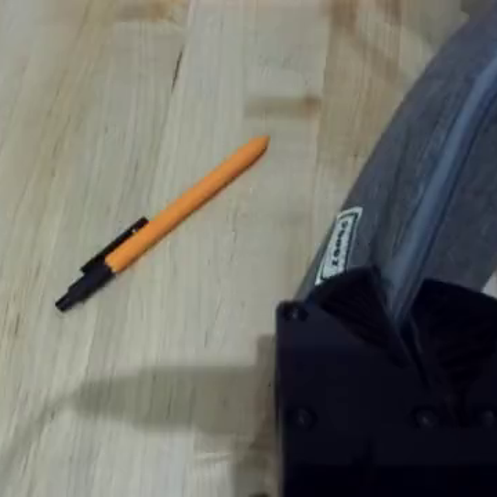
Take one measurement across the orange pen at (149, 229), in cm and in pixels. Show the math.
Physical size ~ 14.3 cm
Edge pixels: (57, 305), (262, 137)
Size in the image = sqrt((262 - 57)**2 + (305 - 137)**2) = 265 px
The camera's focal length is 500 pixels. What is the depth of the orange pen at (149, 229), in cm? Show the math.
Distance from the camera = focal length * physical size / size in the image = 500 * 14.3 / 265 = 27.0 cm
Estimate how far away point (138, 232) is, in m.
0.269
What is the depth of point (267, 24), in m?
0.323
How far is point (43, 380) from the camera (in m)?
0.253
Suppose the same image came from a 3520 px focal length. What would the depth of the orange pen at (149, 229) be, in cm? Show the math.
Distance from the camera = focal length * physical size / size in the image = 3520 * 14.3 / 265 = 189.9 cm
